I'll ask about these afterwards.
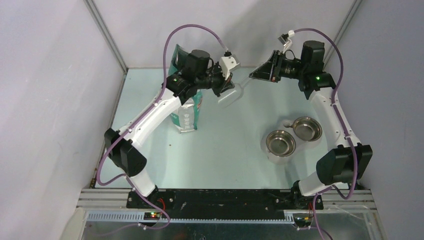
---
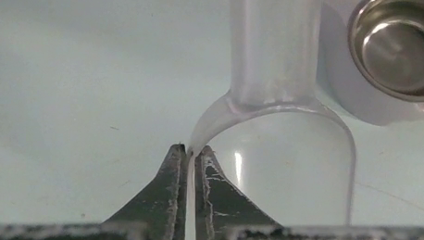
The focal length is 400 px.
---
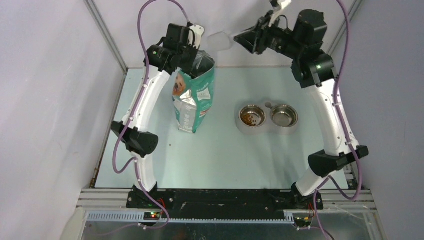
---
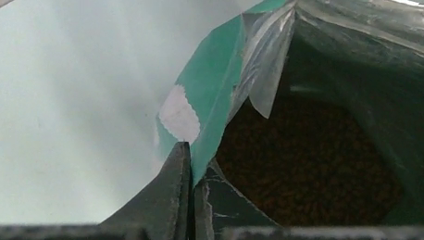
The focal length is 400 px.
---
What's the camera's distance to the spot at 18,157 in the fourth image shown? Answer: 53.1 cm
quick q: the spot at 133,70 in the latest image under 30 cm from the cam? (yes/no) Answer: no
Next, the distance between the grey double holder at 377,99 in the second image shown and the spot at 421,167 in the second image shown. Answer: 9.2 cm
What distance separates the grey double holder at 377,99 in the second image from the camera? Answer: 41.8 cm
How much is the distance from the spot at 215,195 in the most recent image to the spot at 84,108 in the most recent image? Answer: 44.9 cm
